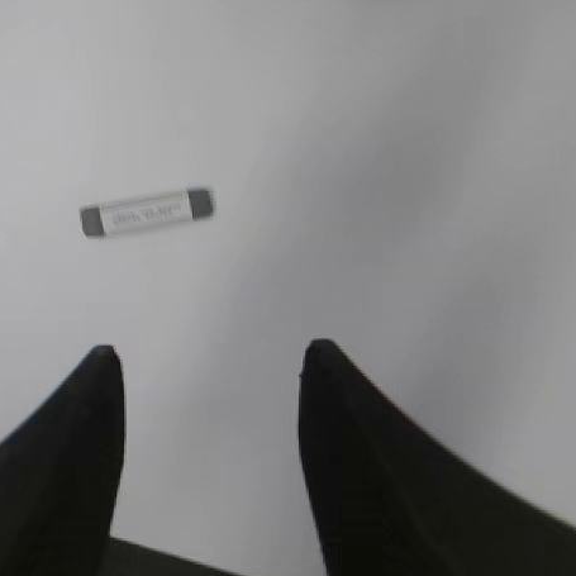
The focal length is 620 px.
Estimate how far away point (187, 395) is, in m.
0.338
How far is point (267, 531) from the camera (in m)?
0.361
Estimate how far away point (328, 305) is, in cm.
33.1
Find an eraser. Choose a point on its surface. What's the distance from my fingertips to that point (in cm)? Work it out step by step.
Where the fingertips would meet: pixel (217, 389), depth ~ 12.1 cm
Eraser: pixel (147, 214), depth ~ 30.4 cm
Forward = object depth - fingertip depth = 30.4 - 12.1 = 18.3 cm
Right of the fingertips ~ -3.6 cm
Down from the fingertips ~ -4.7 cm
Straight-line distance = sqrt(forward**2 + right**2 + down**2) = sqrt(18.3**2 + (-3.6)**2 + (-4.7)**2) = 19.2 cm
